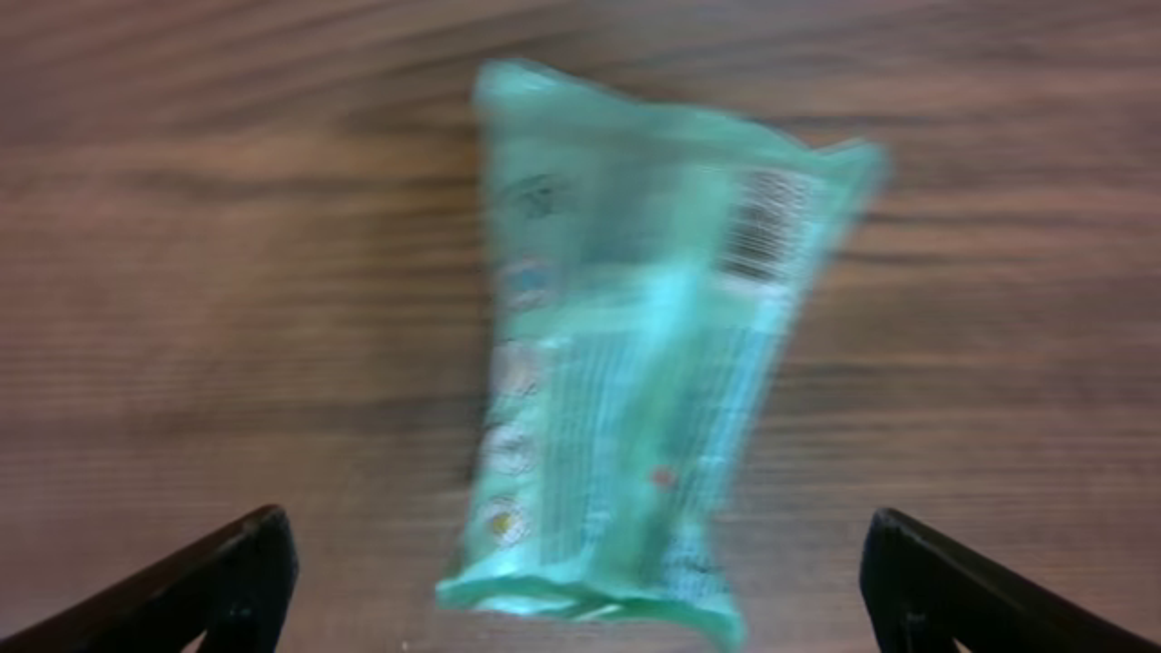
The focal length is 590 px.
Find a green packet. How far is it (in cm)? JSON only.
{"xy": [672, 216], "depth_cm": 12.2}
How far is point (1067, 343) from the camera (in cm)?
14.8
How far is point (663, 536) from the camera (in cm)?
13.3
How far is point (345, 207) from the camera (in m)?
0.147
